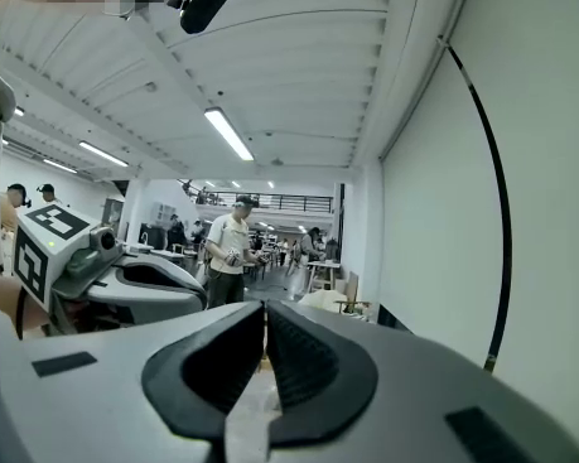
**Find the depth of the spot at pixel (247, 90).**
169.9 centimeters.

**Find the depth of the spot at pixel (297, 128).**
240.9 centimeters.

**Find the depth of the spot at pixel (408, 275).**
155.2 centimeters.

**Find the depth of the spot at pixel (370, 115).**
180.2 centimeters.

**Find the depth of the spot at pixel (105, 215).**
383.4 centimeters.

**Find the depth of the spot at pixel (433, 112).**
106.9 centimeters.

